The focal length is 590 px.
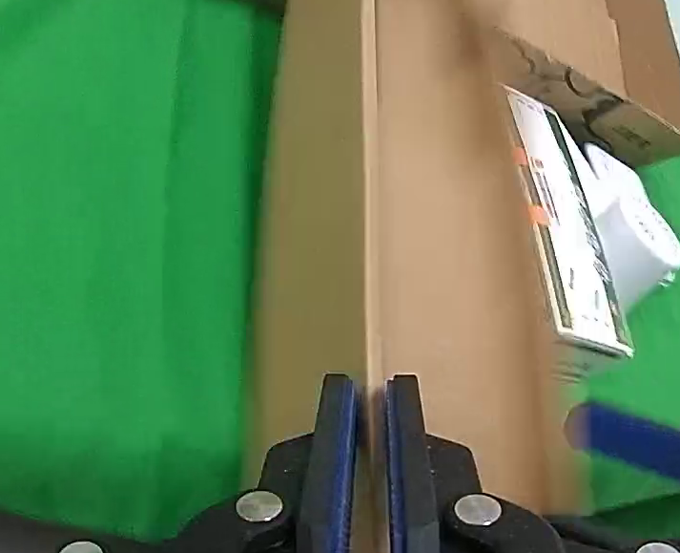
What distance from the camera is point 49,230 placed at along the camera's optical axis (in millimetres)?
218

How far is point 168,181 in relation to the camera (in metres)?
0.255

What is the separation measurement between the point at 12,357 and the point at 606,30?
471mm

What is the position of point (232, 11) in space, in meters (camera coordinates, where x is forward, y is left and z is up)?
(0.316, 0.065, 0.153)

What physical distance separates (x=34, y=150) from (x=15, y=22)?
0.267 ft

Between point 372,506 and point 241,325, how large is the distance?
0.136 meters

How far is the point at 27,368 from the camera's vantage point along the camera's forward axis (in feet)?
0.628

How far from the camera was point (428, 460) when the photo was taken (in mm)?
94

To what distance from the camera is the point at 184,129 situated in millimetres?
271

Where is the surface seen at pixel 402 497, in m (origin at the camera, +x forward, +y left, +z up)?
(0.086, -0.009, -0.034)

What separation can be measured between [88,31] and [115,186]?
0.313 feet

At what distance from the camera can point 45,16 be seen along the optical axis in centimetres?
25.6

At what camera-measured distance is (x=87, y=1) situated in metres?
0.272

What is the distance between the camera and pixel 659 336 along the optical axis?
426mm

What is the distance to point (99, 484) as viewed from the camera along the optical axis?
0.191 meters

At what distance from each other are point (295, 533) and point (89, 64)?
10.06 inches

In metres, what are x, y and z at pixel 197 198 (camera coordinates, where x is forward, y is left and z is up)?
(0.259, 0.064, 0.034)

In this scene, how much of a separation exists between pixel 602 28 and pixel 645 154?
0.386 ft
